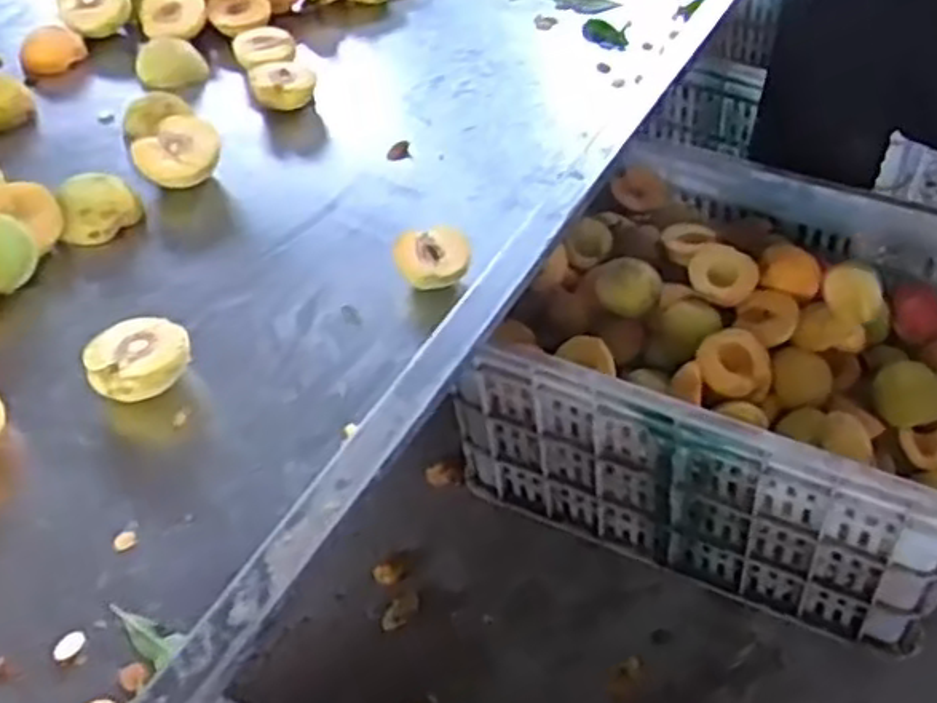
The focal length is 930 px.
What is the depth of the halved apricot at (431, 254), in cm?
70.2
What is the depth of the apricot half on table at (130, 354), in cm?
61.3
